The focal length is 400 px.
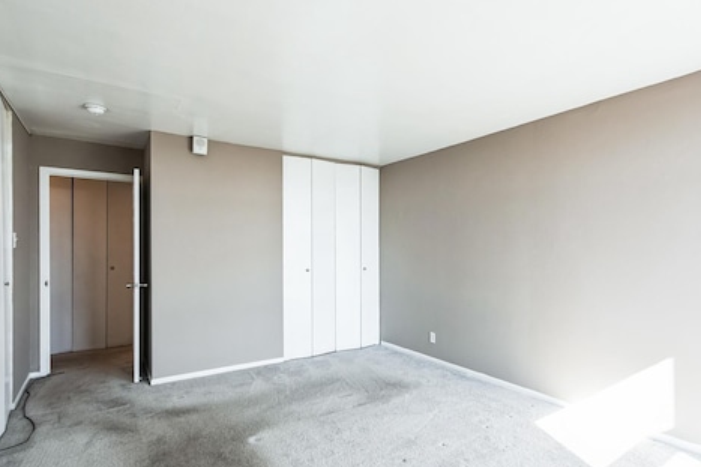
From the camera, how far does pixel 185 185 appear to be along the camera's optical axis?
415cm

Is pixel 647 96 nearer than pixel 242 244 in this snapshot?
Yes

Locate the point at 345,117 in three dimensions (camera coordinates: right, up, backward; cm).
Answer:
(-3, 102, -355)

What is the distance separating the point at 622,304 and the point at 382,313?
3084 mm

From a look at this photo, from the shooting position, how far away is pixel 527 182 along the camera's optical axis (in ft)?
11.5

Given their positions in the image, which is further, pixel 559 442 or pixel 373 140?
pixel 373 140

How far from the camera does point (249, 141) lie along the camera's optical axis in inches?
173

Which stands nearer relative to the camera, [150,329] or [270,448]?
[270,448]

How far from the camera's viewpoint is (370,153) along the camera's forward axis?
4815 mm

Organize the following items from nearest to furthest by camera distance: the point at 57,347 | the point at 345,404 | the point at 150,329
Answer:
the point at 345,404
the point at 150,329
the point at 57,347

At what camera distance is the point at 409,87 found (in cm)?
285

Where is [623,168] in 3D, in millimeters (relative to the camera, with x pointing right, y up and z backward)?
(2026, 476, -2825)

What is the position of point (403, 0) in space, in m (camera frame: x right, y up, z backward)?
(0.25, 1.07, -1.86)

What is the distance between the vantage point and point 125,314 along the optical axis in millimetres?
5586

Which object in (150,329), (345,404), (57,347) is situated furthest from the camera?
(57,347)

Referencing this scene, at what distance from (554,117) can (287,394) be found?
3.38 metres

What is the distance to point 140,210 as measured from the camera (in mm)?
4325

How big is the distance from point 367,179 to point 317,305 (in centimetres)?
179

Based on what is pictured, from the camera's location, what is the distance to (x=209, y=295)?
425 cm

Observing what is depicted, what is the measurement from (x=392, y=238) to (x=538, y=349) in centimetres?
236

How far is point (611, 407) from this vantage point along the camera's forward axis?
283 cm

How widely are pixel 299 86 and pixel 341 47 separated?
2.18ft

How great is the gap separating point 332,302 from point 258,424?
218 centimetres
